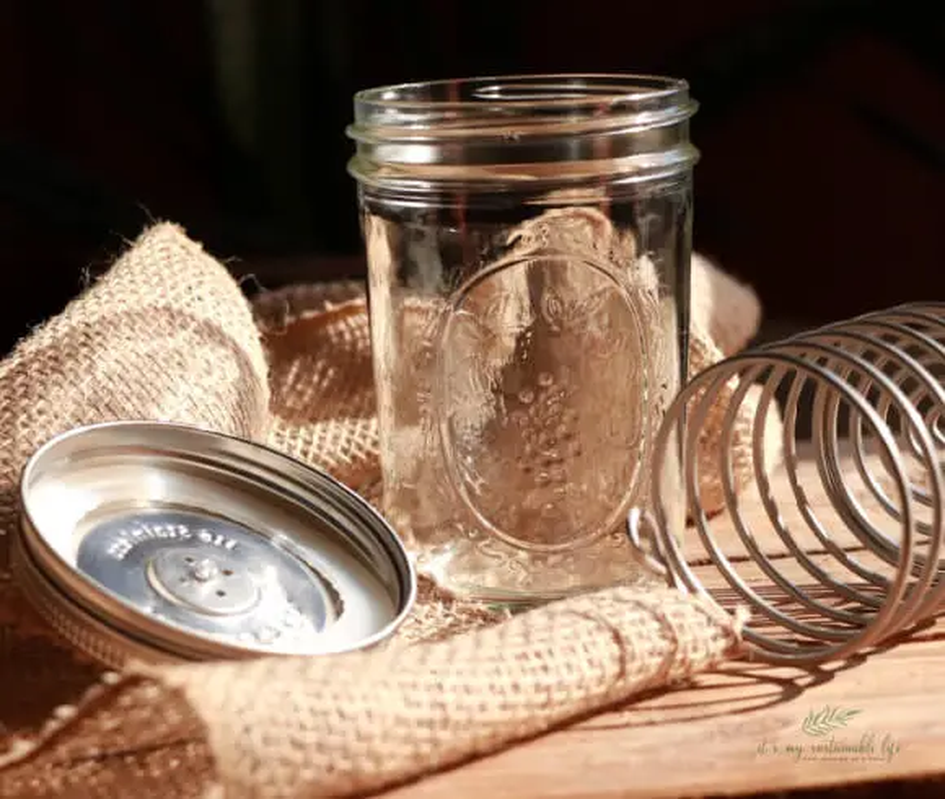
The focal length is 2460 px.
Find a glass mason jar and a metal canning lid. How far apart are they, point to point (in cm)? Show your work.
Glass mason jar: pixel (525, 315), depth ≈ 61.1 cm
Metal canning lid: pixel (202, 550), depth ≈ 55.2 cm
Offset across the image ≈ 9.2 cm
Depth offset = 61.1 - 55.2 = 5.9 cm
Straight-line distance = √(offset across the image² + depth offset²) = √(9.2² + 5.9²) = 10.9 cm
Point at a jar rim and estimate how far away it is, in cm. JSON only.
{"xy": [522, 129], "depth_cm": 57.9}
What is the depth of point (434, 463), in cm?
61.7
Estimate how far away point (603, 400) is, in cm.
61.0
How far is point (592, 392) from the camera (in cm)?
60.9
